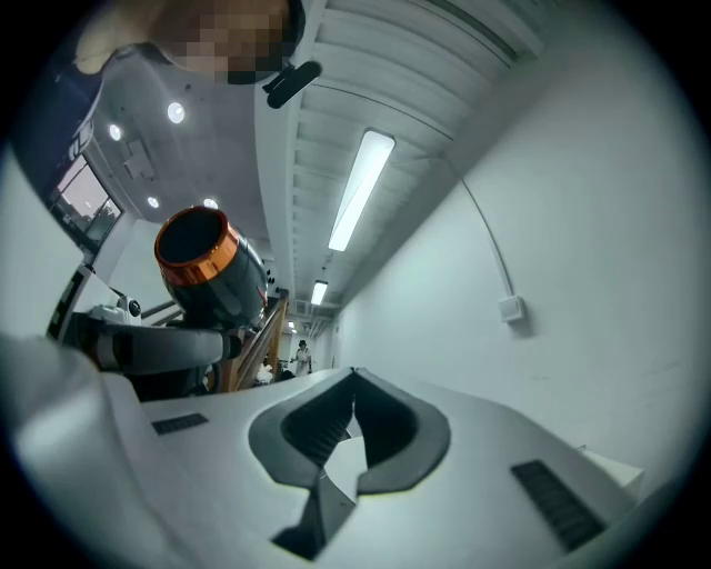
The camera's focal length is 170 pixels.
- Does the spot at (277, 163) appear closer to the camera than the spot at (309, 240) in this picture? Return a boolean.
- True
- What is the distance between the camera and the spot at (217, 191) (feet)? Round it.
- 8 ft
- Let me know the depth of the spot at (398, 141). Report lengths in feet. Round it.
- 3 ft
